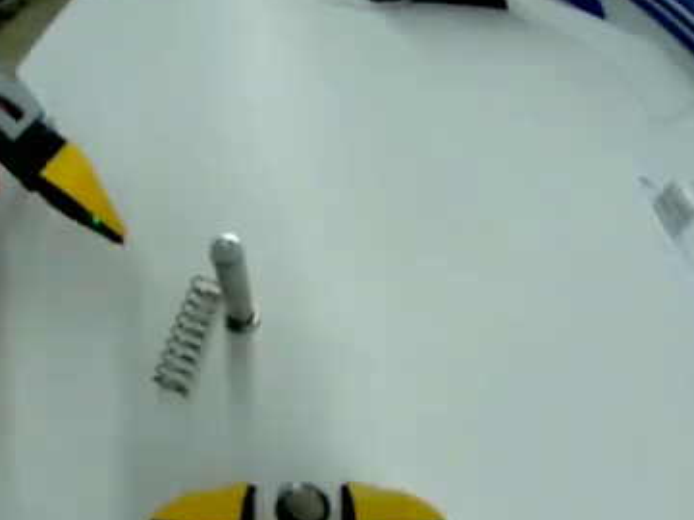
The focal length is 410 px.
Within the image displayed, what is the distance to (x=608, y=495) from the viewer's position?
15.4 centimetres

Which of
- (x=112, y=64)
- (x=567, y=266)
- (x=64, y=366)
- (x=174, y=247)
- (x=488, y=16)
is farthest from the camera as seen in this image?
(x=488, y=16)

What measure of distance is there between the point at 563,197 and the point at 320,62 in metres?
0.215

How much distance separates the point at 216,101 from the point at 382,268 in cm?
17.3

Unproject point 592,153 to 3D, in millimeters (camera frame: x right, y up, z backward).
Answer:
(219, 97, -303)

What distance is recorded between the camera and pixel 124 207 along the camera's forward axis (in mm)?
207

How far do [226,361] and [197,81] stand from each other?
22.3cm

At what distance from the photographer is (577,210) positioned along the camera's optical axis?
0.257 m

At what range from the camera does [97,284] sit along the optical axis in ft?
0.587

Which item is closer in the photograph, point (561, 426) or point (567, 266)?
point (561, 426)

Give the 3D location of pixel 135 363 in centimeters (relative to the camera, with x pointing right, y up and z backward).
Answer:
(-9.5, -4.6, -16.1)

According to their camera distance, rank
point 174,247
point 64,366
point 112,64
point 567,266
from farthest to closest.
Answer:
1. point 112,64
2. point 567,266
3. point 174,247
4. point 64,366

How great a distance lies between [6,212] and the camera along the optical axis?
0.194 meters

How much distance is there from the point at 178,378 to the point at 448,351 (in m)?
0.125

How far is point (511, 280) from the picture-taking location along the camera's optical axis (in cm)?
21.4

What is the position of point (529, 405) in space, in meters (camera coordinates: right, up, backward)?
(0.092, -0.069, -0.177)

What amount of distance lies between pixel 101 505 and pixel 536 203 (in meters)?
0.300

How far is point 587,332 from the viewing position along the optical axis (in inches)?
8.03

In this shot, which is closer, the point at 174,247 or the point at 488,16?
the point at 174,247

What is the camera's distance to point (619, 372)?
0.193 metres

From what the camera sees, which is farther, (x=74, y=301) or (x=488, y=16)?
(x=488, y=16)

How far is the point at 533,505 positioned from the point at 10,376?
26.3 cm

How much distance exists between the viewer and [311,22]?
355 millimetres
